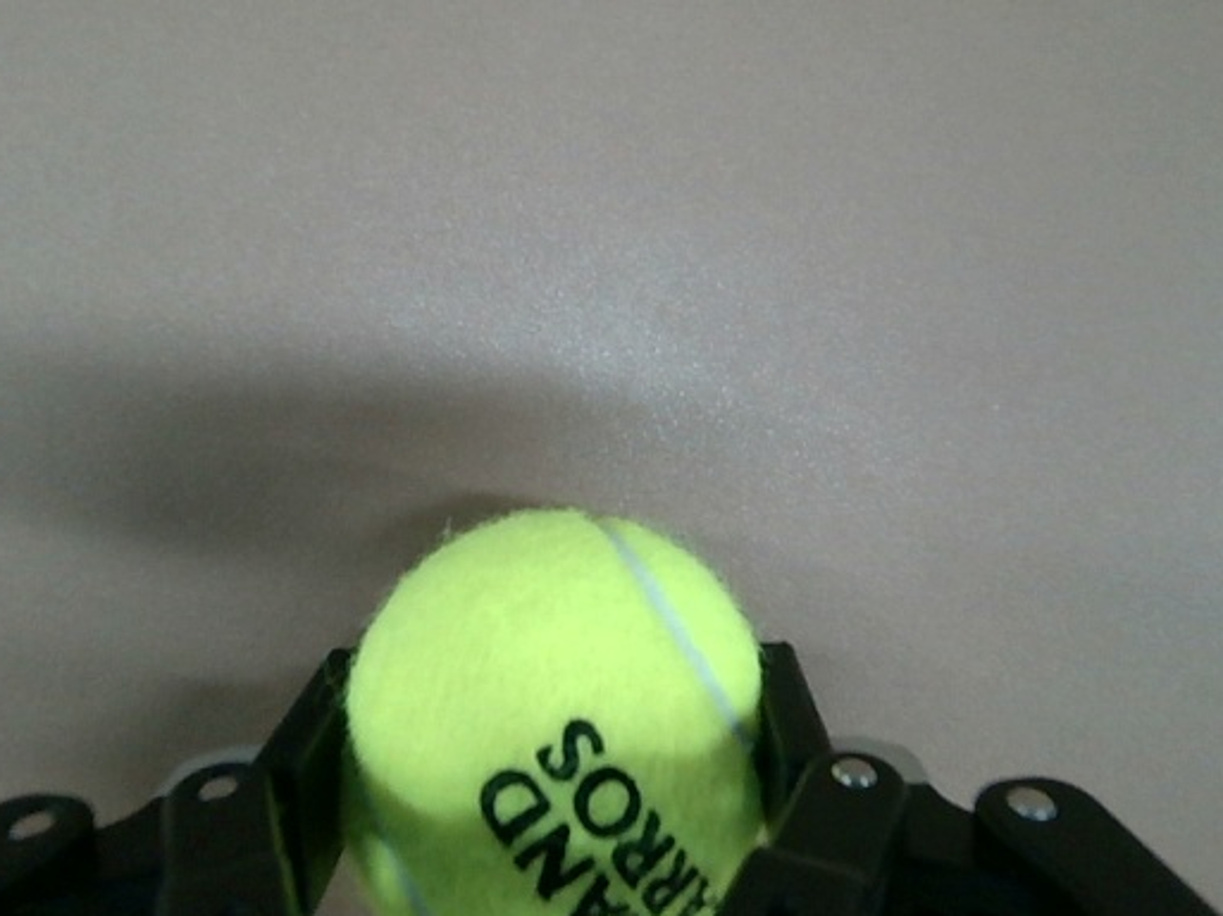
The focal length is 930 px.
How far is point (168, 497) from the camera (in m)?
0.164
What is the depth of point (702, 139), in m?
0.181
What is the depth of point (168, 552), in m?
0.163
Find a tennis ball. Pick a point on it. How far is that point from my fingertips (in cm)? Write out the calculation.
Where the fingertips would meet: pixel (562, 702), depth ≈ 16.4 cm
Tennis ball: pixel (556, 678), depth ≈ 12.6 cm
Forward = object depth − fingertip depth = 12.6 − 16.4 = -3.8 cm
Right of the fingertips ≈ 0.2 cm
Down from the fingertips ≈ -1.7 cm
Total distance = √(forward² + right² + down²) = √((-3.8)² + 0.2² + (-1.7)²) = 4.2 cm
